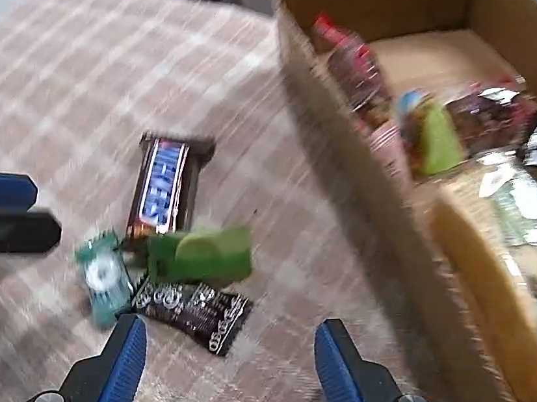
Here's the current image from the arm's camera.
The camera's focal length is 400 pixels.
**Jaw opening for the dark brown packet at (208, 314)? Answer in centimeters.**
Probably around 2.4 centimeters.

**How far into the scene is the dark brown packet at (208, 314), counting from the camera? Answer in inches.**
6.9 inches from the camera.

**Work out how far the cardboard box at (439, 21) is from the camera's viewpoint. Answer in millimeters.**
Roughly 237 millimeters from the viewpoint.

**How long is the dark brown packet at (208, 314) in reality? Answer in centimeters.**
I'd say 4.4 centimeters.

